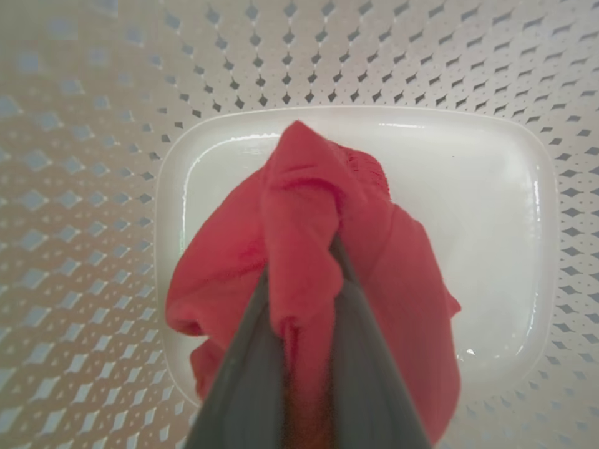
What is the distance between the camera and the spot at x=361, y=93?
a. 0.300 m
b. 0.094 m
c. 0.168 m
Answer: c
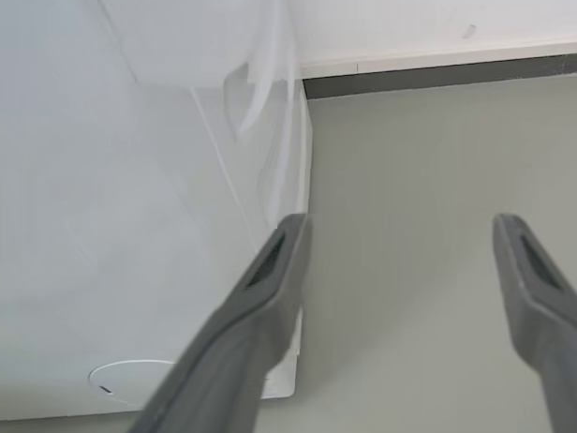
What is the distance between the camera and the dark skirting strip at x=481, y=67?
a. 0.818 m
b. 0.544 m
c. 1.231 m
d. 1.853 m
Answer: a
